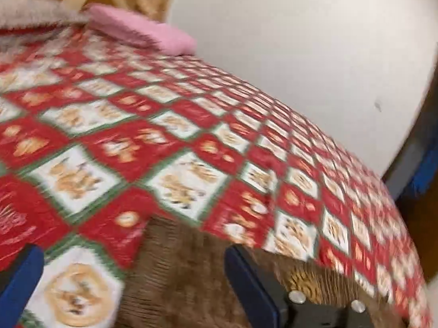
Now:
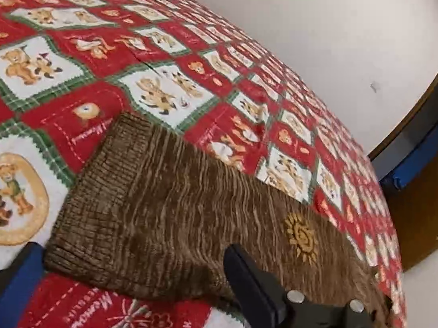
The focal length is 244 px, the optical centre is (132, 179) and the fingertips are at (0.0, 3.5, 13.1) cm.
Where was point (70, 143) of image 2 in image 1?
[118, 248]
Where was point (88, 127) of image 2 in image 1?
[129, 233]
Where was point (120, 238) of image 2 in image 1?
[163, 316]
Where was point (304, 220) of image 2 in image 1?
[307, 276]
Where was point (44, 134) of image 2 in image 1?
[99, 244]
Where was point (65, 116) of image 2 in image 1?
[111, 225]
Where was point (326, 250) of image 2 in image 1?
[330, 296]
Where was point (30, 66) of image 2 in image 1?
[74, 179]
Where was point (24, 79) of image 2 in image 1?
[72, 194]
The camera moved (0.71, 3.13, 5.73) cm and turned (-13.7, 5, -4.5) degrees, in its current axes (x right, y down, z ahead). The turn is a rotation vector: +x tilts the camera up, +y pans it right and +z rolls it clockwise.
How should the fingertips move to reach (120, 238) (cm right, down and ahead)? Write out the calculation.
In image 1: (163, 316)
Lens distortion: too large to triangulate
Estimated depth ≈ 12.3 cm
Right of the camera = (x - centre x) × depth / focal length = (120 - 132) × 12.3 / 244 = -0.6 cm
Down from the camera = (y - centre y) × depth / focal length = (238 - 179) × 12.3 / 244 = 3.0 cm
Offset = (right, down, depth) - fingertips = (-0.6, 3.0, 12.3) - (0.0, 3.5, 13.1) = (-0.6, -0.5, -0.8) cm
Between the fingers? yes
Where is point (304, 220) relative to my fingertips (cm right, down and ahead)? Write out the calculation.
In image 1: (307, 276)
Lens distortion: too large to triangulate
Estimated depth ≈ 19.9 cm
Right of the camera ≈ 17.3 cm
Down from the camera ≈ 4.2 cm
Offset = (right, down, depth) - fingertips = (17.3, 4.2, 19.9) - (0.0, 3.5, 13.1) = (17.3, 0.7, 6.8) cm
Between the fingers? no
